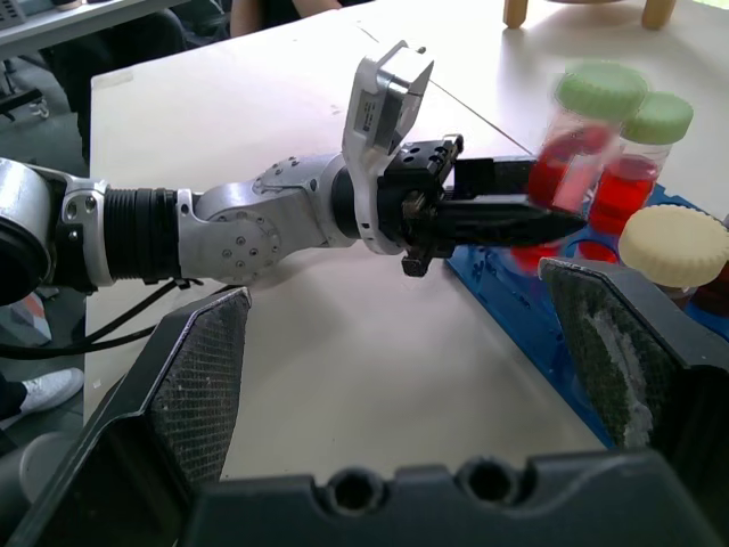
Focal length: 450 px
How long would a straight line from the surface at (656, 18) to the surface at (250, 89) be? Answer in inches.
Approximately 20.1 in.
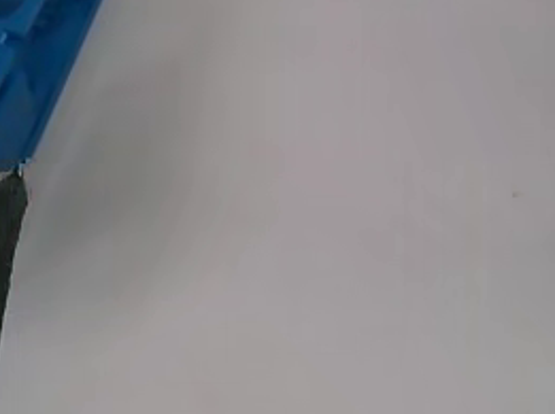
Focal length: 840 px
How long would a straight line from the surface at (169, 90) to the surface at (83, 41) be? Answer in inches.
Approximately 1.6 in.
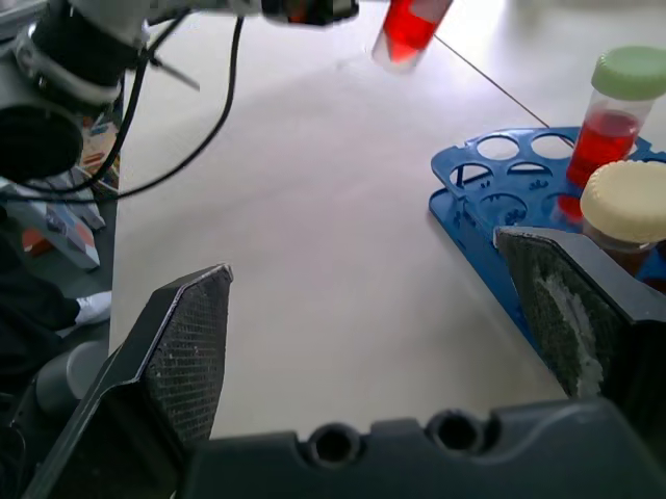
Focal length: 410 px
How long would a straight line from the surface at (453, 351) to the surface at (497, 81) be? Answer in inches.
Approximately 12.7 in.
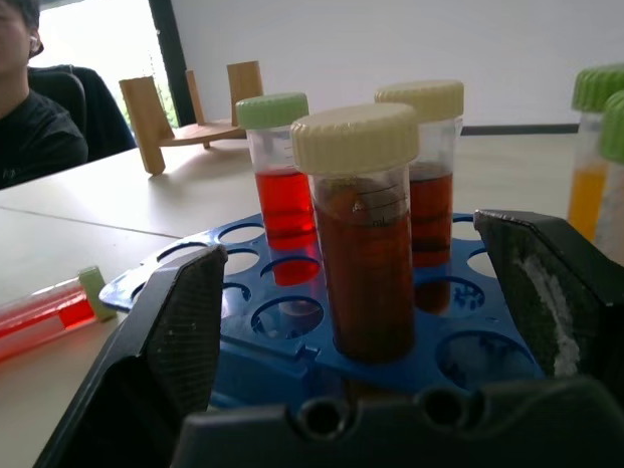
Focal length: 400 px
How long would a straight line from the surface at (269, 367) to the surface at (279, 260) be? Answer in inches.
Approximately 2.9 in.
